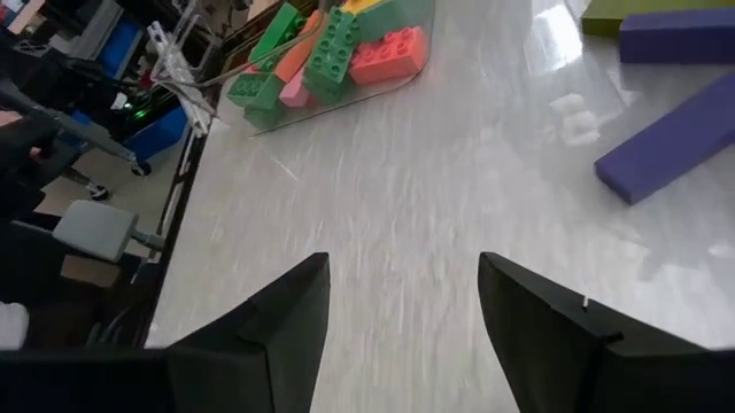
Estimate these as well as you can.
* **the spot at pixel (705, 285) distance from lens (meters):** 0.155
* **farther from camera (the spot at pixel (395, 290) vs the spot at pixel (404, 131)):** spot at pixel (404, 131)
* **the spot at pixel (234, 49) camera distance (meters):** 0.524
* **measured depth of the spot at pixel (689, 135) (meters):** 0.169
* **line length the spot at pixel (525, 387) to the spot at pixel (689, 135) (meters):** 0.161
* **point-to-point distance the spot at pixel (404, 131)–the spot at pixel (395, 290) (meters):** 0.129
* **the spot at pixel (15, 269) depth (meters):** 0.850
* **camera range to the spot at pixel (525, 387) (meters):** 0.080
